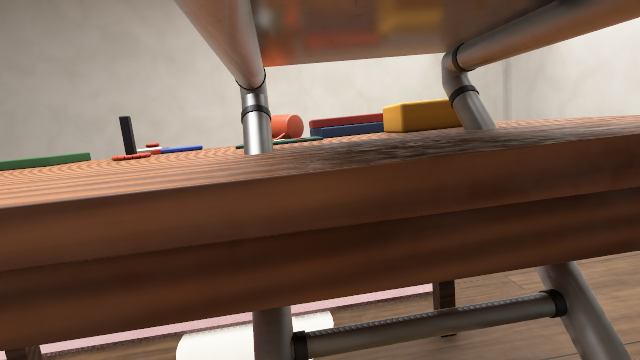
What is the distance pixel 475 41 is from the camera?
23.69 inches

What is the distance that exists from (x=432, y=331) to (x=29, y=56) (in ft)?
14.97

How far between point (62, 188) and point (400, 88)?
3.99m

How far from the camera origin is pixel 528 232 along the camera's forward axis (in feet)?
1.13

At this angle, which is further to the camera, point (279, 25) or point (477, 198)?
point (279, 25)

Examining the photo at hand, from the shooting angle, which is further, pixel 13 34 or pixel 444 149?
pixel 13 34

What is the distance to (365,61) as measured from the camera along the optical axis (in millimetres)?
3901

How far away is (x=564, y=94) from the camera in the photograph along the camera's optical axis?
3.35 metres

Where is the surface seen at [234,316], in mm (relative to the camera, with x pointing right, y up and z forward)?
(-380, -607, 1522)

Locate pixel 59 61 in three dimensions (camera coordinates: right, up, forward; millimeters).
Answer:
(-2671, 1215, 3511)

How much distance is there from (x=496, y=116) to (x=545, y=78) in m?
0.72

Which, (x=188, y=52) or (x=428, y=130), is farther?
(x=188, y=52)

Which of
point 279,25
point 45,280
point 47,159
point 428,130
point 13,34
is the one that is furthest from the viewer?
point 13,34

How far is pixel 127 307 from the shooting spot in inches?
12.02

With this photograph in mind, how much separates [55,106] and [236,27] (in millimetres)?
4304

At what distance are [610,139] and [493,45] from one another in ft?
0.98

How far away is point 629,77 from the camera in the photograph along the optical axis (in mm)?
2725

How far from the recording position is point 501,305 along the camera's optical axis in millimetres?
461

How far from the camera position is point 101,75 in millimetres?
3578

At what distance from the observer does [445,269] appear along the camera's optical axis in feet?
1.11

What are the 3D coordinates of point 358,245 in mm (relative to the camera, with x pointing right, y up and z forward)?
(37, -62, 325)

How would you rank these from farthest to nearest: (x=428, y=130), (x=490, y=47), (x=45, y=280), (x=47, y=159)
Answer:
(x=47, y=159)
(x=428, y=130)
(x=490, y=47)
(x=45, y=280)

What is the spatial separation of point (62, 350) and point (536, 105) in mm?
4388
